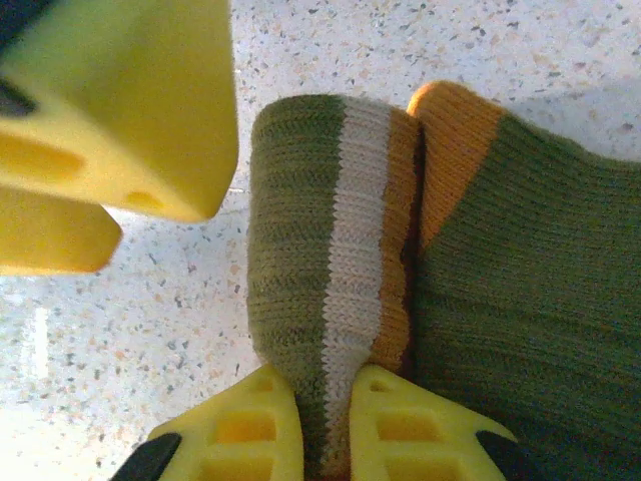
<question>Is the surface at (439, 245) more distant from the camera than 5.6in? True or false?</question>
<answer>false</answer>
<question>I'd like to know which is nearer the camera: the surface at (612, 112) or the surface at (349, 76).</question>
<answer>the surface at (612, 112)</answer>
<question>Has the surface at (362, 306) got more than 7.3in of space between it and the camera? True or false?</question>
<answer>false</answer>
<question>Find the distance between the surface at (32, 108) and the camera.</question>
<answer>1.2in</answer>
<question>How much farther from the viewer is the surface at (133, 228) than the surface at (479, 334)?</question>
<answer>2.9in</answer>
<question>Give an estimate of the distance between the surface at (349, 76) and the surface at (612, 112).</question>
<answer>3.3in</answer>
